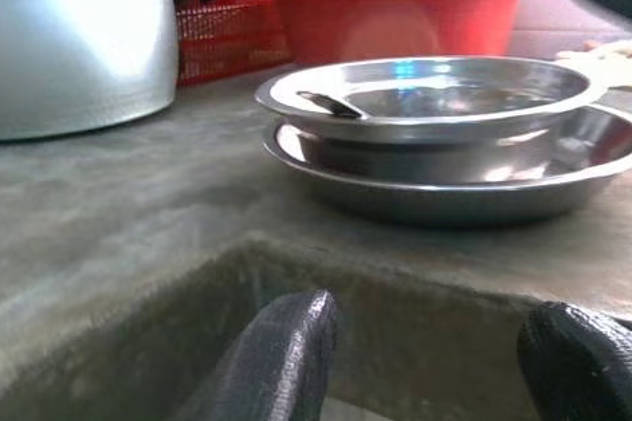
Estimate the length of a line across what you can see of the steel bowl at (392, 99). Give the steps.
Actual size ≈ 14.1 cm
Edges: (258, 99), (595, 99)
Size in the image = 595 − 258 = 337 px
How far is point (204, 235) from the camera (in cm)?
23.1
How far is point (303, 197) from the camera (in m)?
0.269
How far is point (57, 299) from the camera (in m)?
0.187
